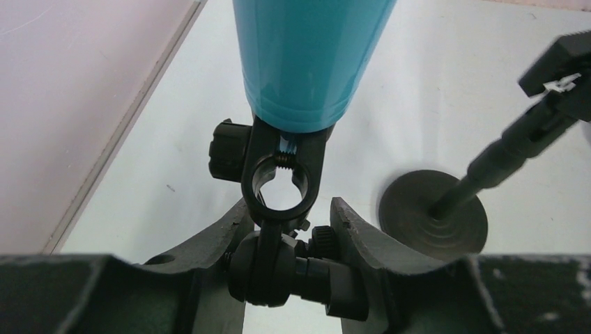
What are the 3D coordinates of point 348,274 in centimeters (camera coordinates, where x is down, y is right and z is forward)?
(3.2, 1.5, 8.8)

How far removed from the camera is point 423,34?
0.458m

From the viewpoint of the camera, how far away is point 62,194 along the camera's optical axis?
0.369 metres

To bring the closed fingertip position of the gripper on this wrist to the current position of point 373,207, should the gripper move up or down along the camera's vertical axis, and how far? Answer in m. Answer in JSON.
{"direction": "down", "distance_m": 0.025}

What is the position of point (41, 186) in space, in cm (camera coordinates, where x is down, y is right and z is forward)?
(2.2, -29.8, 34.5)

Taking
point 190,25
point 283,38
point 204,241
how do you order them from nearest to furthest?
1. point 283,38
2. point 204,241
3. point 190,25

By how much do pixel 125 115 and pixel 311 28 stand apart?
1.540ft

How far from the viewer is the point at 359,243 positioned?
9.0 centimetres

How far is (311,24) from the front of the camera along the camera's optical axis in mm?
64

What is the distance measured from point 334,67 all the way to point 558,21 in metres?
0.591

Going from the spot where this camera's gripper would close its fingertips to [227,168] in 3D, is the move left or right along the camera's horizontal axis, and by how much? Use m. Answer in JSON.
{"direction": "left", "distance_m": 0.022}

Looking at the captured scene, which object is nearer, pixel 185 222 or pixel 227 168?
pixel 227 168

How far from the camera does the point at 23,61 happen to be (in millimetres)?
303

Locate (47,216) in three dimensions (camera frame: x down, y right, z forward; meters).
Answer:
(0.058, -0.299, 0.355)

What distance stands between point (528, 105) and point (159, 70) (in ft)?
1.760

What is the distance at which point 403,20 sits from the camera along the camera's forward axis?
0.474 m

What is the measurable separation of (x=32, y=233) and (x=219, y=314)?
0.386 metres

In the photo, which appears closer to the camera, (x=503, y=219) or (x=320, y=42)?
(x=320, y=42)

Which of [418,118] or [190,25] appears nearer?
[418,118]

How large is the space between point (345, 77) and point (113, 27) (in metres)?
0.450

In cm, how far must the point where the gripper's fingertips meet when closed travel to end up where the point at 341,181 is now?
20.3

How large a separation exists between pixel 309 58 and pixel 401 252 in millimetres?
56

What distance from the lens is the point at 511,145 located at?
181 millimetres

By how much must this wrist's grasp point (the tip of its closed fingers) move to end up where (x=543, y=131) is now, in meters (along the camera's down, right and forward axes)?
(-0.039, 0.135, 0.012)

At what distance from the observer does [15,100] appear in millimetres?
303

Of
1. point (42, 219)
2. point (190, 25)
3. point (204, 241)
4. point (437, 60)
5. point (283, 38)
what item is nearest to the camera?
point (283, 38)

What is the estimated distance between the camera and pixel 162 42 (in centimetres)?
50.4
